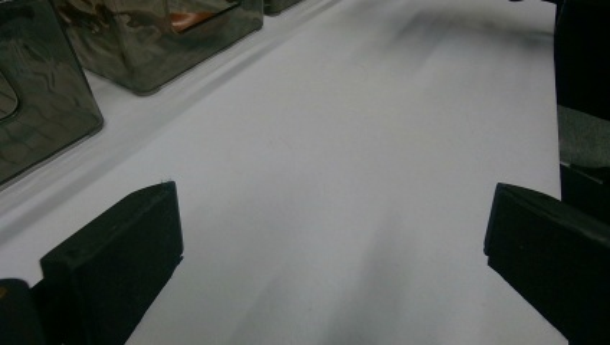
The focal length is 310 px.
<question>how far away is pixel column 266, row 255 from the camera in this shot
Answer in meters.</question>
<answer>0.149 meters, roughly.</answer>
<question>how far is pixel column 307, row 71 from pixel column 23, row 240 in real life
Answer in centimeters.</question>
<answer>Close to 21.1 centimeters.</answer>
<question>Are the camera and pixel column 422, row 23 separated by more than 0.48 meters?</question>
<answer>nope</answer>
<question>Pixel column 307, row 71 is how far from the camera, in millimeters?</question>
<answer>Close to 260 millimeters.</answer>
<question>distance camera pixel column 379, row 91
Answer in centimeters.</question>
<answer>Looks like 25.0 centimeters.</answer>
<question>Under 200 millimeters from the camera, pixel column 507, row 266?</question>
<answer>yep</answer>
